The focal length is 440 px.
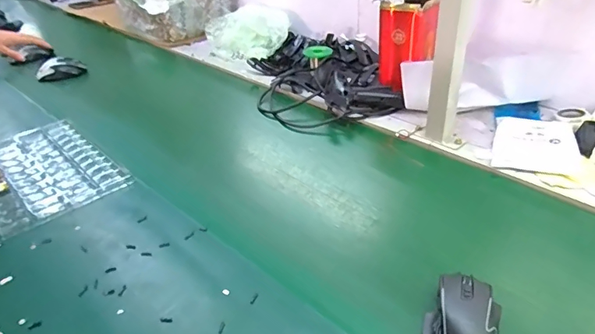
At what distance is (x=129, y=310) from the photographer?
1.669 ft

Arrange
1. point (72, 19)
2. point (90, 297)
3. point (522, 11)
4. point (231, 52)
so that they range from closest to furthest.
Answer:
point (90, 297), point (522, 11), point (231, 52), point (72, 19)

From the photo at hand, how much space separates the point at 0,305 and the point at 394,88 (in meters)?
0.737

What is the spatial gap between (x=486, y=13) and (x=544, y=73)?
0.564 feet

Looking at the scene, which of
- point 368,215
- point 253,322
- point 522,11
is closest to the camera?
point 253,322

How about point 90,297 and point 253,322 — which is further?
point 90,297

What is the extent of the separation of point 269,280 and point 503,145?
1.531 feet

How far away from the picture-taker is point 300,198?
2.220 feet

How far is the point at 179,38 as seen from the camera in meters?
1.341

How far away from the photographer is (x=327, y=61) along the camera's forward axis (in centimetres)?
102.7

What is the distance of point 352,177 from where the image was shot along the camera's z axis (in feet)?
2.365

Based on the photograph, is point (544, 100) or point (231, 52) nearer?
point (544, 100)

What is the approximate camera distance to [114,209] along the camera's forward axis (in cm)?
67.7

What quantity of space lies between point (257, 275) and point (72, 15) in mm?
1582

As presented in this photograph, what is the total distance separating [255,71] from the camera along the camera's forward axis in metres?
1.119

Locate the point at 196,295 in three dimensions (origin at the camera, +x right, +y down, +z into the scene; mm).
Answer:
(-118, 153, 518)

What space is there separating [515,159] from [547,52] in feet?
0.893

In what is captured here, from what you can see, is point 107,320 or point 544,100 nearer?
point 107,320

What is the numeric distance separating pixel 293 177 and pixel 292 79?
14.25 inches

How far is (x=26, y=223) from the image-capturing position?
25.84 inches

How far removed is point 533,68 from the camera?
33.21 inches

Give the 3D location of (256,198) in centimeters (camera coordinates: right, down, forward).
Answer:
(-6.1, 5.0, 66.9)

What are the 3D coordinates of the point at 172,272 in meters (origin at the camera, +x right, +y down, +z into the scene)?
(-0.156, 0.134, 0.554)
